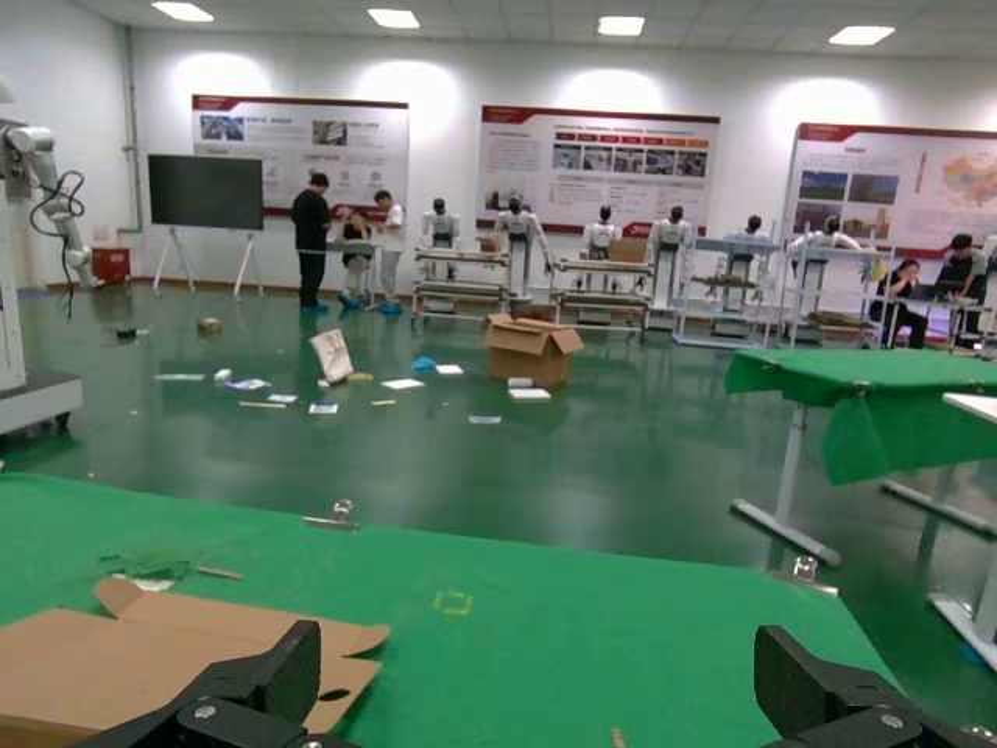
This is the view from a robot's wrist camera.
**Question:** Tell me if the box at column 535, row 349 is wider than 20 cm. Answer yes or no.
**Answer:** yes

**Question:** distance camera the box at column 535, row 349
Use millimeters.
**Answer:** 4361 mm.

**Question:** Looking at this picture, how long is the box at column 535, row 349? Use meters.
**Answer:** I make the box at column 535, row 349 about 0.640 m.

